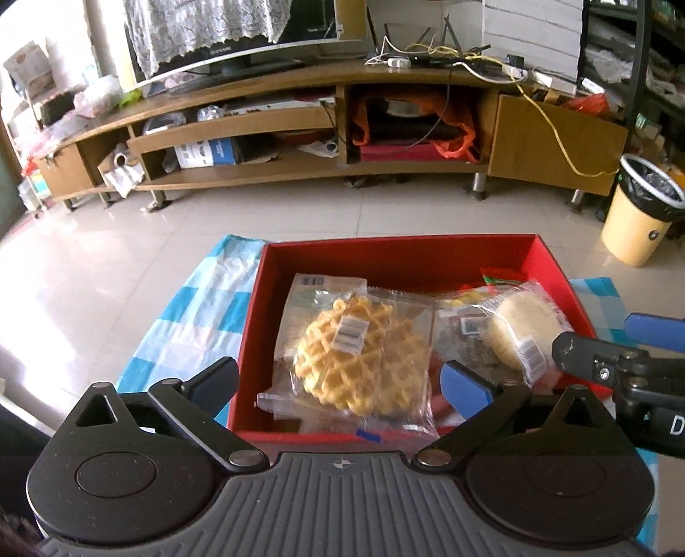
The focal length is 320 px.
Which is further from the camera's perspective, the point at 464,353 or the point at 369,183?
the point at 369,183

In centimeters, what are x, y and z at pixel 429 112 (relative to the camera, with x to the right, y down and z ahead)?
(24.3, -49.4, 76.9)

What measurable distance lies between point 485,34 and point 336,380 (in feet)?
3.824

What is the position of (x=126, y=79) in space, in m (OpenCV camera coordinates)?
(-0.803, -0.784, 0.796)

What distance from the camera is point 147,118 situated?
742 millimetres

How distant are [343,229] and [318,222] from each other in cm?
8.2

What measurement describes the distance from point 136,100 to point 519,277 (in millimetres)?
1547

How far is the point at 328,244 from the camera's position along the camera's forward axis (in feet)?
0.973

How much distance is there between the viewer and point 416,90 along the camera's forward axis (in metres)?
0.726

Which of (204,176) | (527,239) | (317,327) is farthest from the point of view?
(204,176)

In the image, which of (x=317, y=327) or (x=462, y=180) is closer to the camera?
(x=317, y=327)

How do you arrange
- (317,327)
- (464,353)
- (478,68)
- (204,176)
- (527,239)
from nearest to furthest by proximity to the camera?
1. (317,327)
2. (464,353)
3. (527,239)
4. (478,68)
5. (204,176)

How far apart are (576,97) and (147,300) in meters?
1.258

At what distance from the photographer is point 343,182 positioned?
1.003 metres

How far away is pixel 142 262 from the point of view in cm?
84.4

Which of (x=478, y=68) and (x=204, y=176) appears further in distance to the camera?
(x=204, y=176)

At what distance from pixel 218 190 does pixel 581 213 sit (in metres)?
1.294

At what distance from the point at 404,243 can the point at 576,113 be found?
2.387ft

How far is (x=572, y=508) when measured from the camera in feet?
0.118

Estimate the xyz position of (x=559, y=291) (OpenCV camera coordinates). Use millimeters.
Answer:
(207, 1, 255)

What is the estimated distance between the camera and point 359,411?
16.3cm

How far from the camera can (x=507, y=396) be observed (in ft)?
0.277

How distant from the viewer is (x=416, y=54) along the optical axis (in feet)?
2.258
